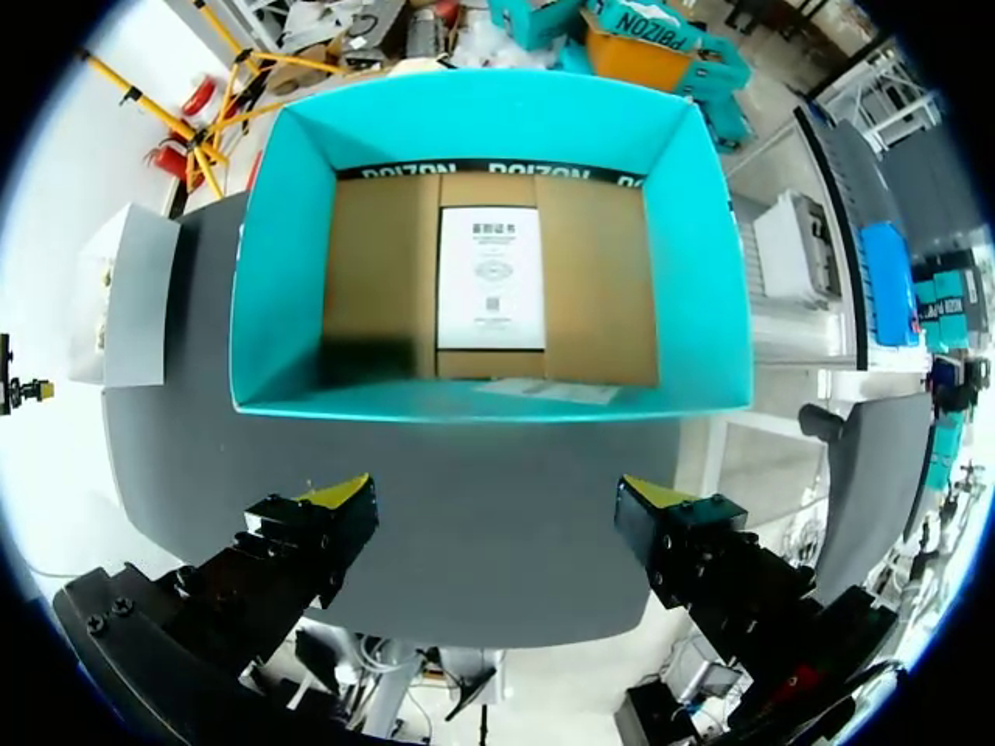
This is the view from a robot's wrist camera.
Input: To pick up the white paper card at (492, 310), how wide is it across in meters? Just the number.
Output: 0.111
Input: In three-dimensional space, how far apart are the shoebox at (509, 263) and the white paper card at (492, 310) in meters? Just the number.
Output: 0.055
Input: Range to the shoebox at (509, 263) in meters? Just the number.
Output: 0.345
